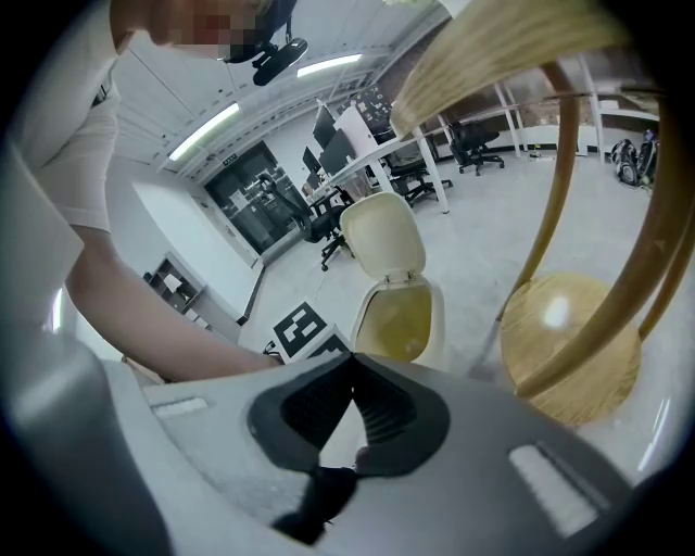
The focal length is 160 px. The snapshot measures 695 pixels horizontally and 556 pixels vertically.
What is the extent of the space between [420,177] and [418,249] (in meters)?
1.856

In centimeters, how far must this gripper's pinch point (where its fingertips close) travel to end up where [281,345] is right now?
8.7

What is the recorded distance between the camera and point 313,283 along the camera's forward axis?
169.0 centimetres

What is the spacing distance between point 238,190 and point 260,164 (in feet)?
2.797

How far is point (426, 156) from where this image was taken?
109.0cm

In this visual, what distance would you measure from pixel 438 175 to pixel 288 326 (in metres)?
1.552

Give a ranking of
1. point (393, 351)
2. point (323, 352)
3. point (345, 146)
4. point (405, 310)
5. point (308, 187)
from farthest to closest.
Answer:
1. point (308, 187)
2. point (345, 146)
3. point (393, 351)
4. point (405, 310)
5. point (323, 352)

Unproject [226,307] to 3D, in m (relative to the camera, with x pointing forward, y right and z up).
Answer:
(1.815, -1.635, -0.439)

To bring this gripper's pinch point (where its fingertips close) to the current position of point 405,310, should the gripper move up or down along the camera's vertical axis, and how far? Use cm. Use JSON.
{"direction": "down", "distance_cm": 6.7}

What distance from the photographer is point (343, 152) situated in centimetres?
111.6

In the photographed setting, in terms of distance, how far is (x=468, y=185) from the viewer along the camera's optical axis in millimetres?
1532

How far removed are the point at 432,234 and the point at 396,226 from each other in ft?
3.561

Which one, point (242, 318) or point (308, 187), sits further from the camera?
point (308, 187)

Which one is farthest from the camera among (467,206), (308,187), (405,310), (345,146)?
(308,187)

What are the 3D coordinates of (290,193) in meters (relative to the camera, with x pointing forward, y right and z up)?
(3.865, -1.591, 2.087)

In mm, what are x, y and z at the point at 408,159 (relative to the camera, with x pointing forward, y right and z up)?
(1700, 693, 1402)

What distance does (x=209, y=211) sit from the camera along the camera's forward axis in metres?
2.852

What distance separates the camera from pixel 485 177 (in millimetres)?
1458

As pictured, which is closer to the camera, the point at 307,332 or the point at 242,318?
the point at 307,332

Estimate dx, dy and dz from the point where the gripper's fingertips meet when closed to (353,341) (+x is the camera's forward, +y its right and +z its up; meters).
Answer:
(0.282, 0.011, -0.114)

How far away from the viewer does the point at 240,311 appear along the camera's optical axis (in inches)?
76.88

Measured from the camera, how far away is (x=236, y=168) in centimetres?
317.5

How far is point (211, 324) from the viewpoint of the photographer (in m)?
1.455

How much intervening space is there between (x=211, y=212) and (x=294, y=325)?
441.8 cm

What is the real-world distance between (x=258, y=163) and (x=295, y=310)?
4779mm

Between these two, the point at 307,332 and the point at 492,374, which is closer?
the point at 307,332

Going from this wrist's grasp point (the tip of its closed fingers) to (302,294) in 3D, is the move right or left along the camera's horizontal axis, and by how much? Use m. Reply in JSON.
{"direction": "left", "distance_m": 0.499}
